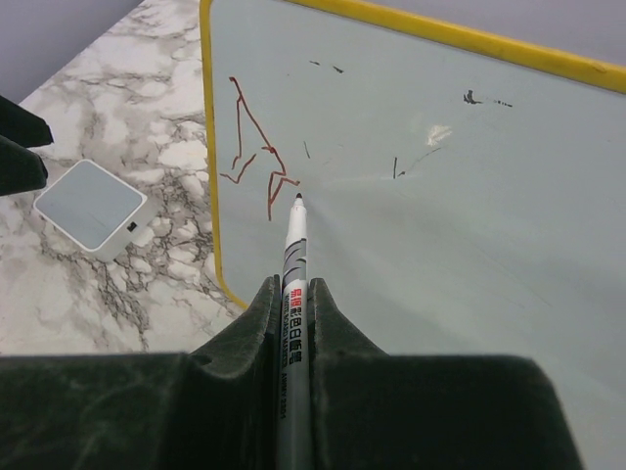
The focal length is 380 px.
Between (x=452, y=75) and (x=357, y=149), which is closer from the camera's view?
(x=452, y=75)

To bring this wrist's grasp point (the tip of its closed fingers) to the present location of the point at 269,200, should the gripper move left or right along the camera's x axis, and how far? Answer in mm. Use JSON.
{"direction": "left", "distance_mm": 20}

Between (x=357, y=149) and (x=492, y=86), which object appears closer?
(x=492, y=86)

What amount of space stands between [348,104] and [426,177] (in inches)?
1.71

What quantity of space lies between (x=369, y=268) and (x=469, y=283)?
50 mm

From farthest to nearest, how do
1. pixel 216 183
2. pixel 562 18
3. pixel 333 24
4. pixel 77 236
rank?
pixel 562 18
pixel 77 236
pixel 216 183
pixel 333 24

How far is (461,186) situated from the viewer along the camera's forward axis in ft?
0.474

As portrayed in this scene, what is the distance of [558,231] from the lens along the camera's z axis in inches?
5.18

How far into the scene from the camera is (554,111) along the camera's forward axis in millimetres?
115

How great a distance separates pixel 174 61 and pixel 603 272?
50.4 centimetres

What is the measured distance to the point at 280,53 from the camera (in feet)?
0.533

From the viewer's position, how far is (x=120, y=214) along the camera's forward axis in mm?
344

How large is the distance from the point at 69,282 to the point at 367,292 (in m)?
0.285

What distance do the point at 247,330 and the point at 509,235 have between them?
0.104 meters

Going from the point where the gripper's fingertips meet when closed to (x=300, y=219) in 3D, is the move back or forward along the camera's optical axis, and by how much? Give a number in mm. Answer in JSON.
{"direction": "forward", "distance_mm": 21}

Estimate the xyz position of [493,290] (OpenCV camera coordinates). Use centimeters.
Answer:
(7.3, 2.2, 15.8)

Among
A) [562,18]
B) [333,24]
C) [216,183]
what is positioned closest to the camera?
[333,24]

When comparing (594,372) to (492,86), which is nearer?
(492,86)

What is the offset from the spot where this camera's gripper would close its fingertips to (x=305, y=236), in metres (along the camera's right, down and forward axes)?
(0.001, -0.020, 0.013)

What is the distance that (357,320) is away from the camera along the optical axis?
219 mm

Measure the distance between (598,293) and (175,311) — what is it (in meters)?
0.285

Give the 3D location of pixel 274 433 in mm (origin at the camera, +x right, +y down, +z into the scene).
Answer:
(-10, 45, 88)

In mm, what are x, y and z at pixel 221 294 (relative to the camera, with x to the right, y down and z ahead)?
(-78, 46, 317)

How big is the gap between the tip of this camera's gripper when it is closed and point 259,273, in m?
0.110

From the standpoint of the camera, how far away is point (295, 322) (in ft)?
0.375

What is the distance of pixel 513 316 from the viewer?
159 millimetres

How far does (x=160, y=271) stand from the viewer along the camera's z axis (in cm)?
33.5
